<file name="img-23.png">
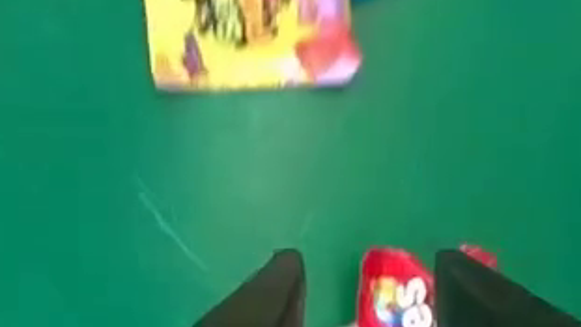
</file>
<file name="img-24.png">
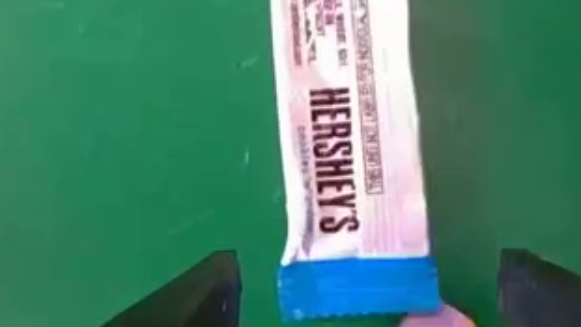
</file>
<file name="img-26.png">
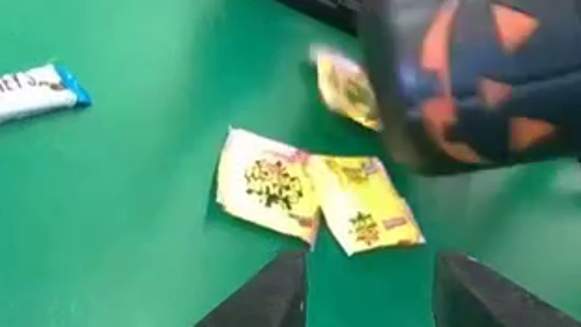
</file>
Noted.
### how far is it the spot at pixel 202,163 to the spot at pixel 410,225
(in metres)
About 0.15 m.

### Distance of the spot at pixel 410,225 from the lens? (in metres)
About 0.42 m.

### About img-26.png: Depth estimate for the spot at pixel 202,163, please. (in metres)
About 0.39 m.

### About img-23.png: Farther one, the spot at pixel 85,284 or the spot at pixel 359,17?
The spot at pixel 359,17.

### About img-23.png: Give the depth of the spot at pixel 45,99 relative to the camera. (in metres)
About 0.23 m.

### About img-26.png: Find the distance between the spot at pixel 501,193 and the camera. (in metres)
About 0.51 m.

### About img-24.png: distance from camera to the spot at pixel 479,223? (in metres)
About 0.13 m.

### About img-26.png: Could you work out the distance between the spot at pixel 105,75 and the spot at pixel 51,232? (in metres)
About 0.13 m.

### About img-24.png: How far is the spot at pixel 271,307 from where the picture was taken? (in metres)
About 0.13 m.

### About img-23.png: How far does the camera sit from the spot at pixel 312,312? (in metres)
About 0.22 m.

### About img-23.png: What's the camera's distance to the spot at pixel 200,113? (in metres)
About 0.23 m.

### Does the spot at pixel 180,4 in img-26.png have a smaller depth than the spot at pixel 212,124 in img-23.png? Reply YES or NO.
NO.

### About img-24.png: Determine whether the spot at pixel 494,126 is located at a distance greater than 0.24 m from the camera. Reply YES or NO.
NO.

